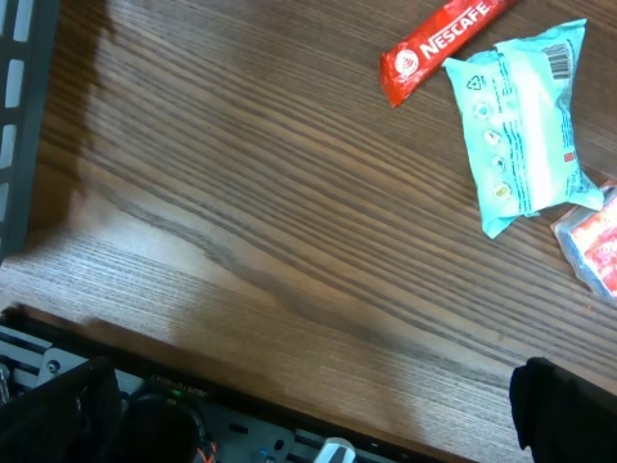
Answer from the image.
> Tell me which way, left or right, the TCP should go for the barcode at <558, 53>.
Right for the barcode at <558, 53>.
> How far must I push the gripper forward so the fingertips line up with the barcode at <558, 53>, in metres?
0.196m in the pointing direction.
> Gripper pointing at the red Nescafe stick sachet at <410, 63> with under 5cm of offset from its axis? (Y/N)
N
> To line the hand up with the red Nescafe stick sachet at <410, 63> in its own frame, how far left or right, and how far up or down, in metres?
It's 0.058m right and 0.052m up.
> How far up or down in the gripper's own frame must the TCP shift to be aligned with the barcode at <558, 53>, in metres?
Go 0.059m up.
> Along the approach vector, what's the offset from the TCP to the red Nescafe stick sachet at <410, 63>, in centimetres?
Around 21.6cm forward.
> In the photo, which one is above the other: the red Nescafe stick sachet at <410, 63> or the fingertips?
The red Nescafe stick sachet at <410, 63> appears above the fingertips in the photo.
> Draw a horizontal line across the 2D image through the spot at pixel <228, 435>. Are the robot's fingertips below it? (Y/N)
N.
